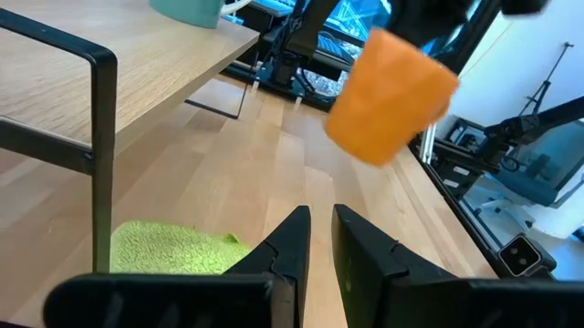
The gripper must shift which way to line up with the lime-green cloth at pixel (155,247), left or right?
Left.
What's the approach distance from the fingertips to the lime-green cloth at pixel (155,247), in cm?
8.4 centimeters more.
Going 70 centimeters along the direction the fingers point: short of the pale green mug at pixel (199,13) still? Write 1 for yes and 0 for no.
0
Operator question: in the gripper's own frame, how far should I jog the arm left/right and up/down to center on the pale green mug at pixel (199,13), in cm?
It's 11.7 centimeters left and 10.5 centimeters up.
